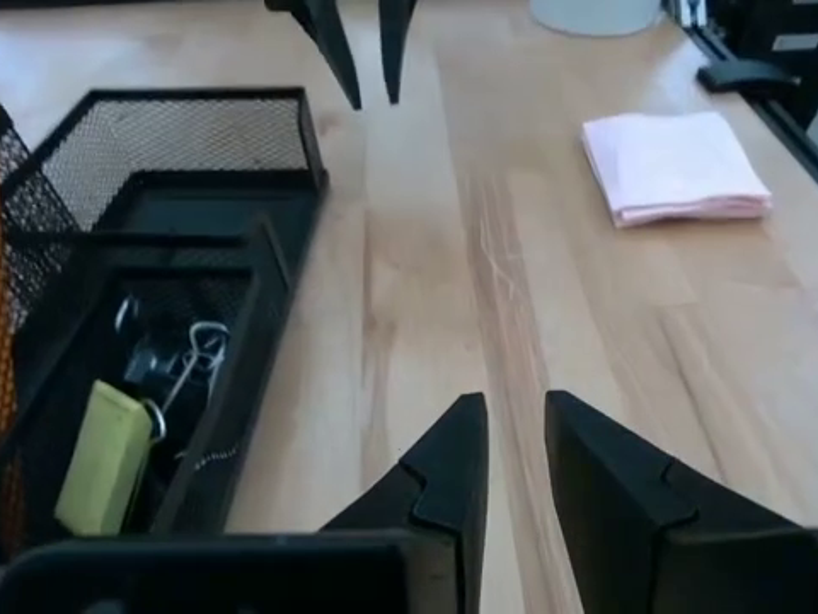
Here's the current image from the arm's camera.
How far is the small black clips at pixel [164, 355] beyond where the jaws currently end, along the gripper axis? The small black clips at pixel [164, 355]: 8.7 centimeters.
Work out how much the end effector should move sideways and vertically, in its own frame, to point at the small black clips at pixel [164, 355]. The in-plane displacement from the gripper axis to the small black clips at pixel [164, 355] amounts to 11.9 centimeters left and 2.8 centimeters down.
